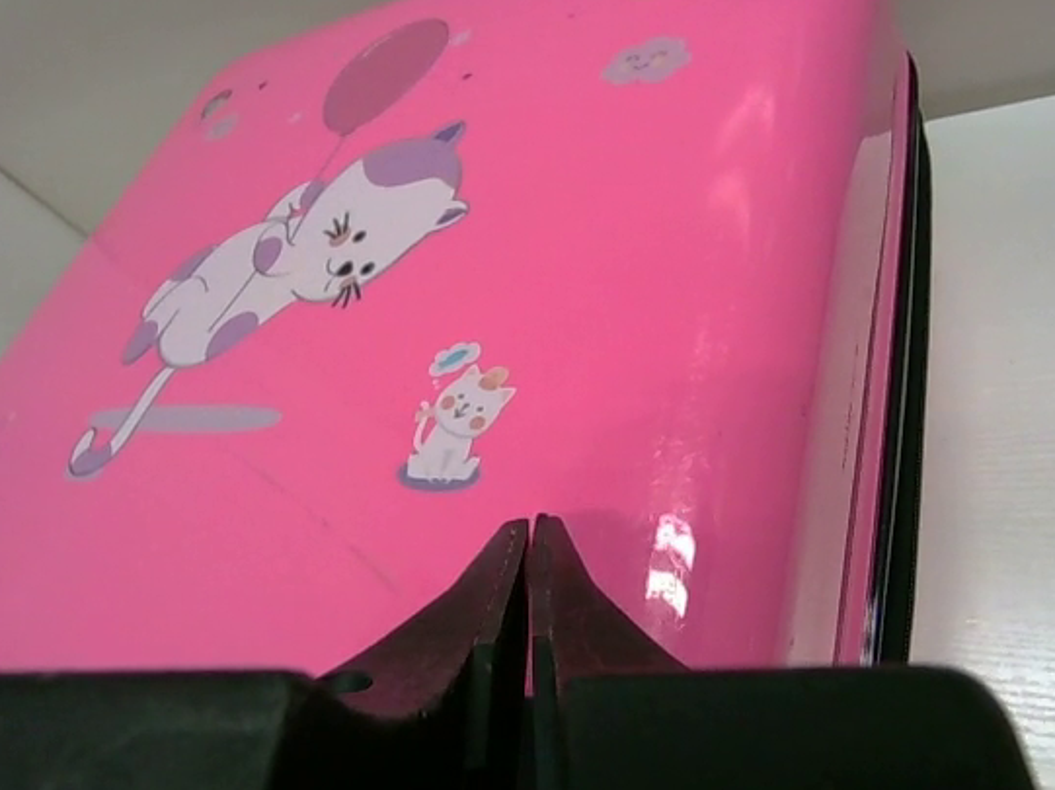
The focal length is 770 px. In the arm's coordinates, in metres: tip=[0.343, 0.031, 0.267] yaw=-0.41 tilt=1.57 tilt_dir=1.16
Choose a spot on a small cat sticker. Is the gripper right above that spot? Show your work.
Small cat sticker: at (449, 428)
Going straight down, the gripper lands at: (568, 571)
Gap right in the picture ≈ -0.030 m
Gap up in the picture ≈ 0.046 m
Picture right, in the arm's axes = (cos(yaw), sin(yaw)) = (cos(-0.41), sin(-0.41)) = (0.917, -0.399)
Picture up, in the arm's axes = (-sin(yaw), cos(yaw)) = (0.399, 0.917)
Move = gap right * picture right + gap up * picture up = -0.030 * (0.917, -0.399) + 0.046 * (0.399, 0.917) = (-0.009, 0.054) m
Goal = tip + move = (0.343, 0.031) + (-0.009, 0.054) = (0.334, 0.085) m
Length of the move = sqrt((-0.009)^2 + 0.054^2) = 0.055 m
Lined up (within 0.02 m)? 0.055 >= 0.02, so no
